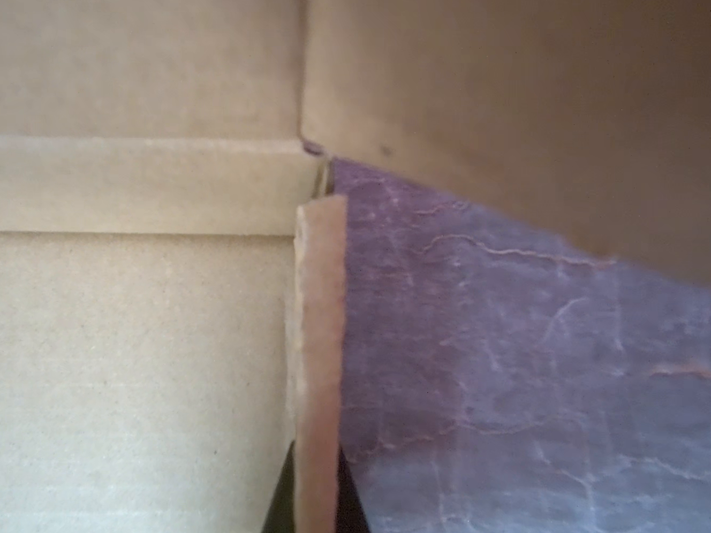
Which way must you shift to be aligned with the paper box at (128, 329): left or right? It's left for the paper box at (128, 329).
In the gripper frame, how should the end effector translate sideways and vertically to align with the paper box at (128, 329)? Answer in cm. Move the gripper 5.1 cm to the left and 2.6 cm up.
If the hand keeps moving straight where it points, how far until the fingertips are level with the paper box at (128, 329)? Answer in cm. 1.9 cm along the approach axis.
